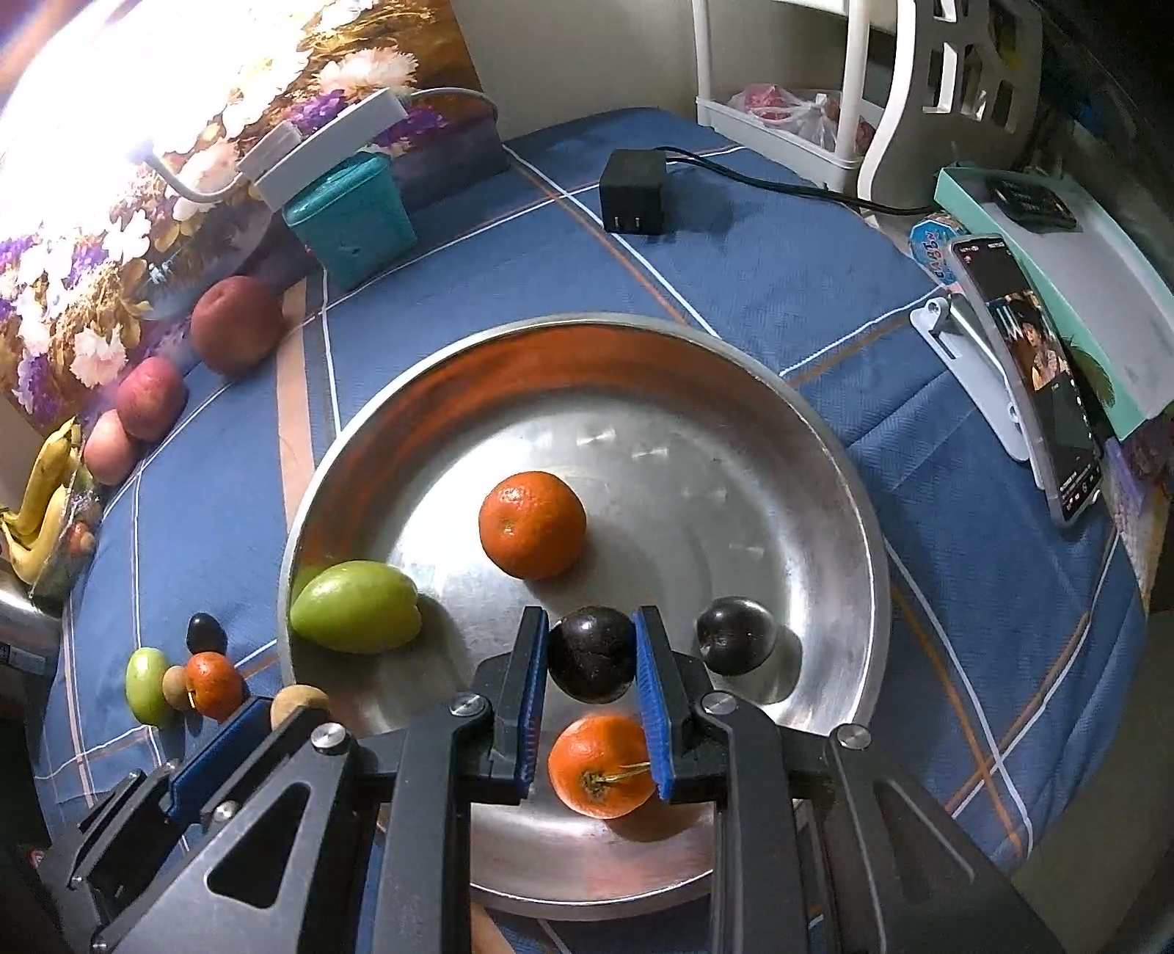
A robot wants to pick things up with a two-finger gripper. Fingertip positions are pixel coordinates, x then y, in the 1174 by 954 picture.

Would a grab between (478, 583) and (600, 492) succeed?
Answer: Yes

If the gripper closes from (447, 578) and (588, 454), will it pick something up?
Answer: Yes

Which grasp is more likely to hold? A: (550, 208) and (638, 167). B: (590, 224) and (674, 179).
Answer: B

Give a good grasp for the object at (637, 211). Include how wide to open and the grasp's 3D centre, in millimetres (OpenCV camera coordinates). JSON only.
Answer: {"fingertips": [[595, 199], [684, 203]], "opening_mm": 61, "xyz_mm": [37, -206, 253]}

